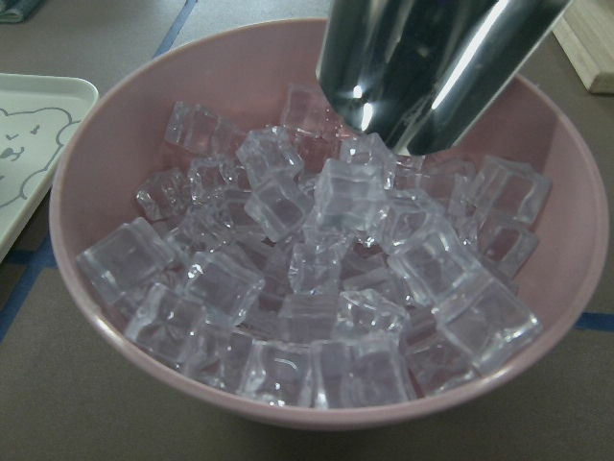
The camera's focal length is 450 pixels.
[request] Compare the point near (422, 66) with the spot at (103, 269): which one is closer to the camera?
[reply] the spot at (103, 269)
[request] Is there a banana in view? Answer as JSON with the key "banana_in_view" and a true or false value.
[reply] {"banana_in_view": false}
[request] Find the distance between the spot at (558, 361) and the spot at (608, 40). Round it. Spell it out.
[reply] thirty centimetres
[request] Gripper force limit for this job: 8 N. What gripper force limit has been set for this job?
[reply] The gripper force limit is set to 8 N.
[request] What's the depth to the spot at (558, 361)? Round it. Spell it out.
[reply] twenty-two centimetres
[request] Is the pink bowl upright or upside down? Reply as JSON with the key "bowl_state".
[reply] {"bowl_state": "upright"}
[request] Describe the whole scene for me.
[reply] A pink bowl holding many clear, ice-like cubes sits on a grey-brown surface marked with blue lines. A shiny metal object reaches into the bowl from above. Part of a white tray with a bear drawing is at the left, and a piece of light wood is in the top right corner.
